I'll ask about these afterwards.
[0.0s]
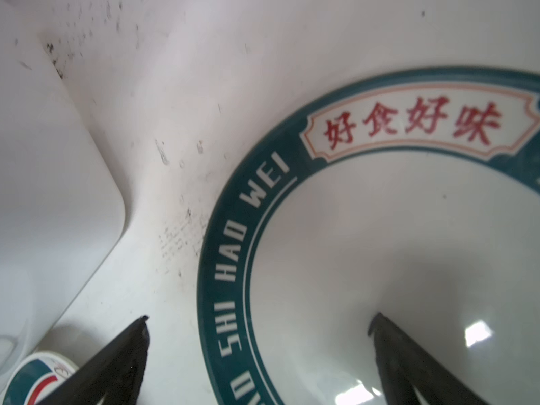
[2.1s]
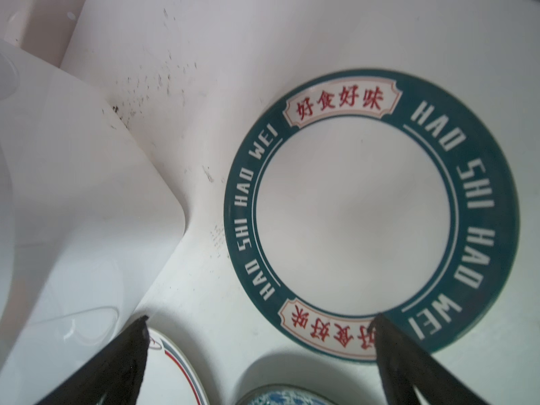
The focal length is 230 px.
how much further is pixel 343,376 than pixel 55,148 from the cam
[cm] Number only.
2.8
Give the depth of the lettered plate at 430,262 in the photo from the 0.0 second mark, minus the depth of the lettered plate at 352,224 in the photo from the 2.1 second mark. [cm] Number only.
-7.1
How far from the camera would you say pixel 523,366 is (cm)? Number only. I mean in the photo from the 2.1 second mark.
13.1
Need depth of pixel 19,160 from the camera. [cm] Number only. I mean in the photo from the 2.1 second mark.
11.2
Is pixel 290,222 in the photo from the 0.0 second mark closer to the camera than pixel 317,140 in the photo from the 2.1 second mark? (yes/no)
yes
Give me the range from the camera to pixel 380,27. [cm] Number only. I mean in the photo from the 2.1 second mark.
16.2
